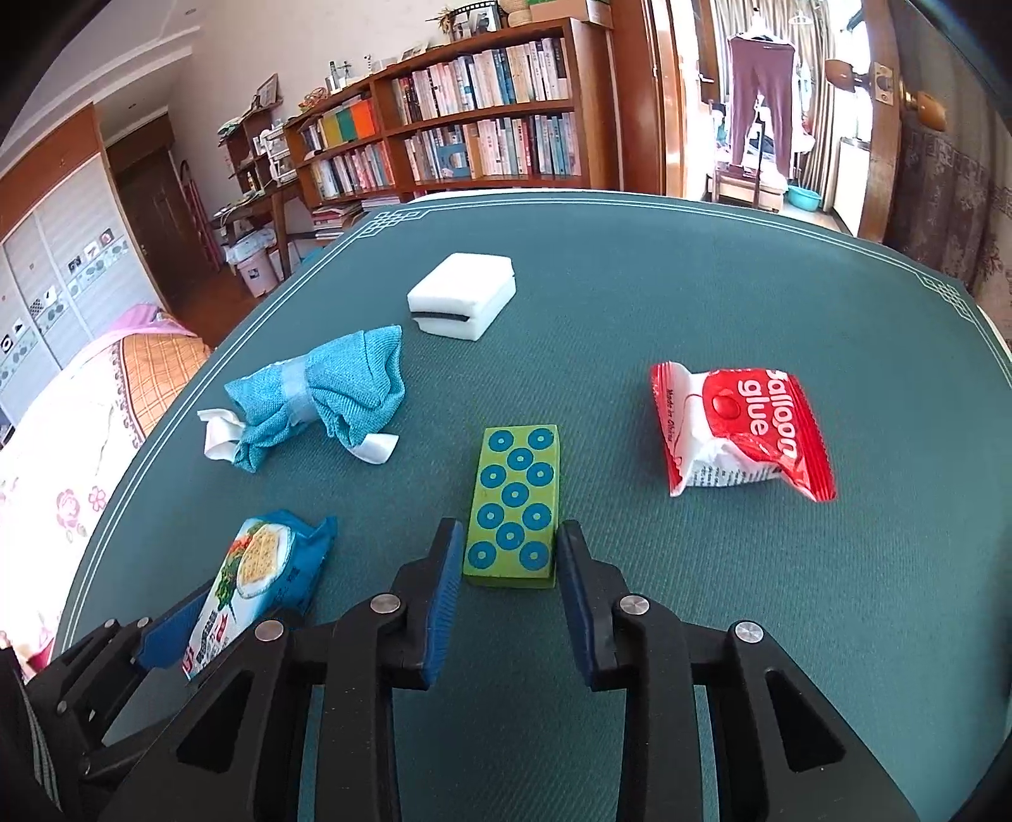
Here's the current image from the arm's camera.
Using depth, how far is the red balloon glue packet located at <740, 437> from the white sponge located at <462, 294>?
about 6.0 inches
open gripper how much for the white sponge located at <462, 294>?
about 2.6 inches
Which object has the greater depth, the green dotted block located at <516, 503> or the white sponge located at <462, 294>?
the white sponge
